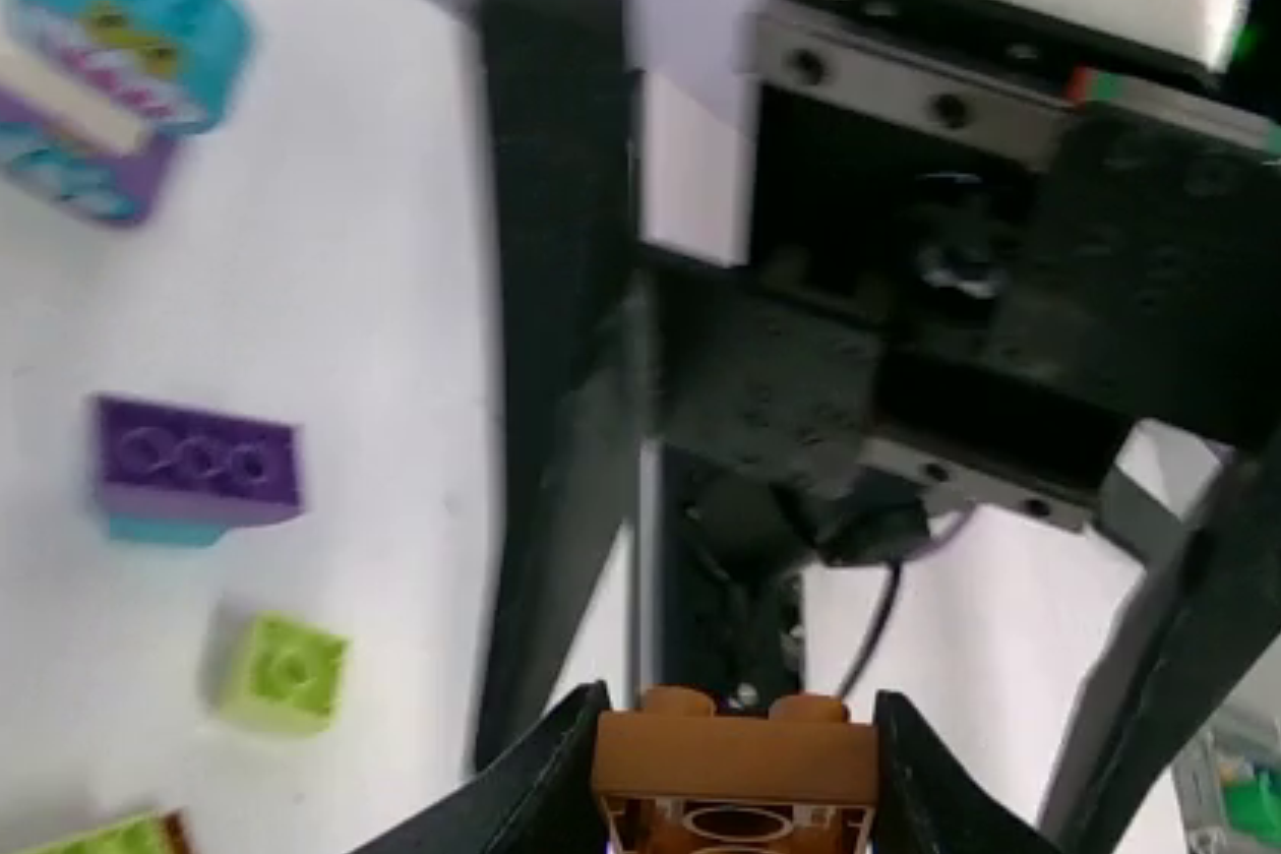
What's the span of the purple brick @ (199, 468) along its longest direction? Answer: Best guess, 5.9 centimeters.
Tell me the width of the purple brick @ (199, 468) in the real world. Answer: Close to 3.6 centimeters.
